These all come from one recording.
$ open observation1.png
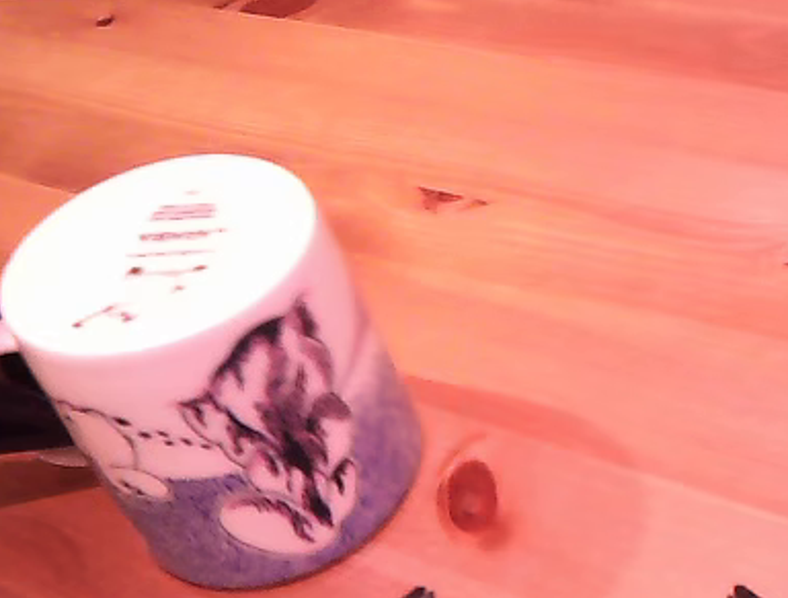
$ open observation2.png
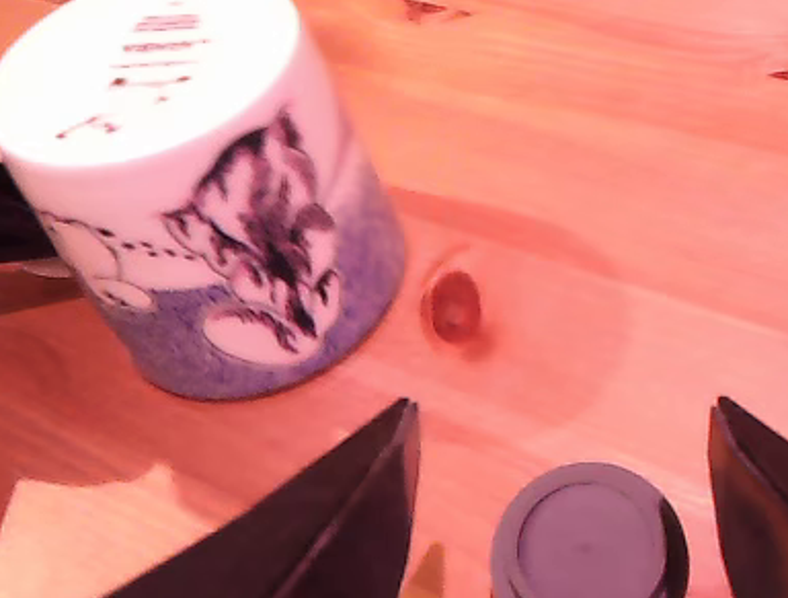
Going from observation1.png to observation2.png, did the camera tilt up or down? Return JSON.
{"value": "down"}
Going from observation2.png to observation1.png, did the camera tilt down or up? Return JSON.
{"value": "up"}
